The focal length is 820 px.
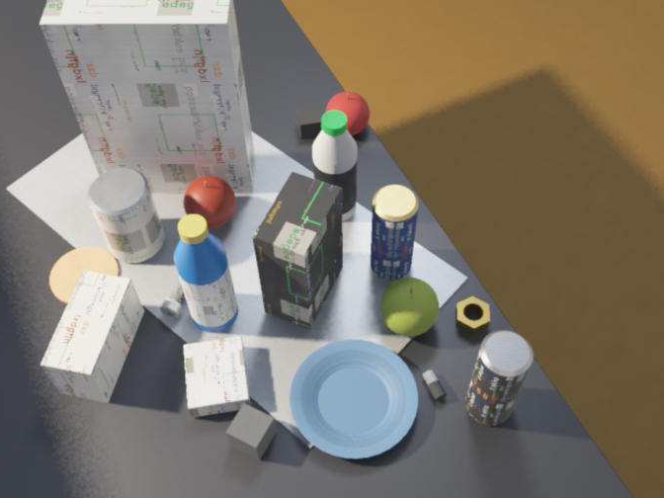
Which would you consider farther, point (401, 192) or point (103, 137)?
point (103, 137)

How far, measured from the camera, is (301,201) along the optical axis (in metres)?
0.901

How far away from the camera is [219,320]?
97.4cm

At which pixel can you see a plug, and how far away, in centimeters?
(434, 385), 93.8 centimeters

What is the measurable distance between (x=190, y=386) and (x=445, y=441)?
29.3 centimetres

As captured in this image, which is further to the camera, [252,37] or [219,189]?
[252,37]

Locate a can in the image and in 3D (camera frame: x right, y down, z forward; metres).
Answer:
(393, 231), at (0.071, -0.020, 0.941)

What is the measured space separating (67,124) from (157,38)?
14.46 inches

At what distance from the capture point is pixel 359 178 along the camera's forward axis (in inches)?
44.53

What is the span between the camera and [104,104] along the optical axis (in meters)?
0.977

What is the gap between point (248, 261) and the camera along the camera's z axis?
105.3cm

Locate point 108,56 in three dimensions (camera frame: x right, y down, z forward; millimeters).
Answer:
(-251, -216, 915)

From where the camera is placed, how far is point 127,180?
38.97 inches

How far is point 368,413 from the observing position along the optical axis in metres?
0.928

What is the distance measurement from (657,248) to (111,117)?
1.488m

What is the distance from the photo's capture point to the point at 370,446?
0.898 metres

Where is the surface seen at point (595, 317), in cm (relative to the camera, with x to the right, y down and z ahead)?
(61.4, 16.0, 190.9)

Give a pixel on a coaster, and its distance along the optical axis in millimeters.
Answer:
(74, 267), 1047 millimeters

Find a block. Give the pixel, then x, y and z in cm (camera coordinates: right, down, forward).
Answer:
(251,431), at (-8.7, 19.7, 88.4)

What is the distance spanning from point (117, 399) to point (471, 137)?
1507 millimetres
